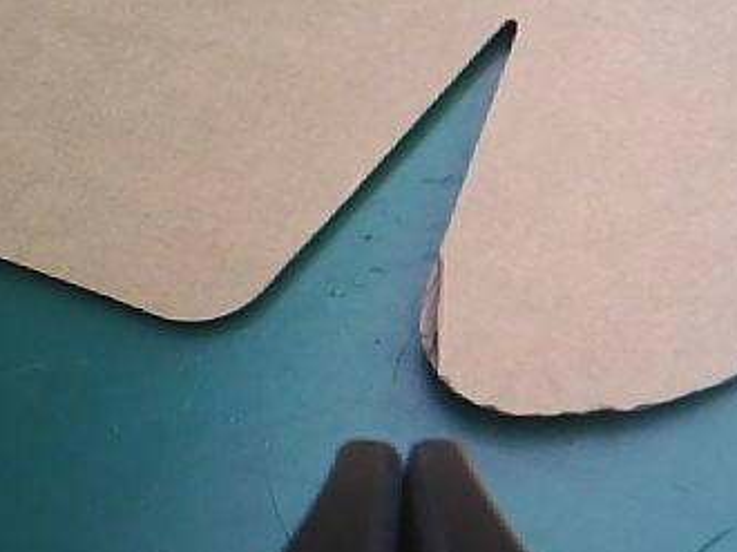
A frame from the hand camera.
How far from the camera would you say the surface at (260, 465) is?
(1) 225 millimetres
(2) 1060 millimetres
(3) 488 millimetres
(1) 225 millimetres
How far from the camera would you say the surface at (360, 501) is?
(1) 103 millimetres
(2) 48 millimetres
(1) 103 millimetres
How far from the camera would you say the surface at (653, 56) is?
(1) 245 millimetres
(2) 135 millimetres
(1) 245 millimetres
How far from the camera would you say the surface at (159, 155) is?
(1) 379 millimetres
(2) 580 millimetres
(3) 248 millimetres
(3) 248 millimetres
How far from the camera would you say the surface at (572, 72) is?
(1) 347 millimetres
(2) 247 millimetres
(2) 247 millimetres
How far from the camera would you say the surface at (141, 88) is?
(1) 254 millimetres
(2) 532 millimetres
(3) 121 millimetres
(1) 254 millimetres
